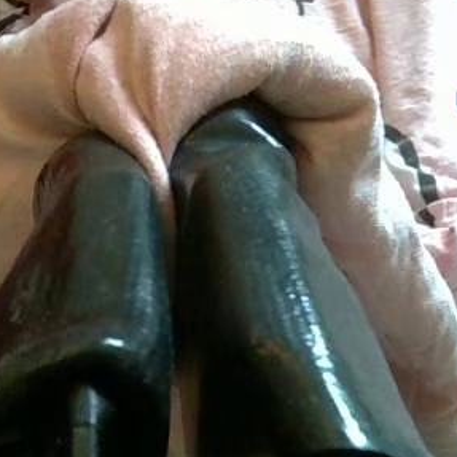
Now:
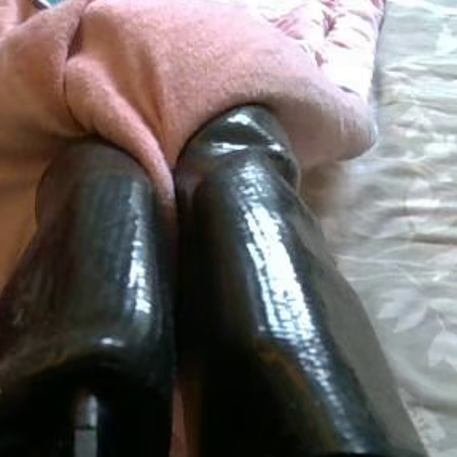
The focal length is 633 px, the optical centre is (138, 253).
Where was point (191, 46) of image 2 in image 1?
moved
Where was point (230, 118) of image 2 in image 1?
moved
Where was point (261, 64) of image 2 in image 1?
moved
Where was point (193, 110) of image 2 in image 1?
moved
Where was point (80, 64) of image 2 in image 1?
moved
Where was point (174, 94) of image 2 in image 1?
moved
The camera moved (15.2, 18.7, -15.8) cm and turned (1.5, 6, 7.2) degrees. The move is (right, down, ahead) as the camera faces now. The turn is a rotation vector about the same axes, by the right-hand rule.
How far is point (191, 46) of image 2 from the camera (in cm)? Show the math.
Same point in image 1: it moved, so can't triangulate
Depth by eye ≈ 8.4 cm
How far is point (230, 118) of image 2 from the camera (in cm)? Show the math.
Same point in image 1: it moved, so can't triangulate
Depth by eye ≈ 8.2 cm
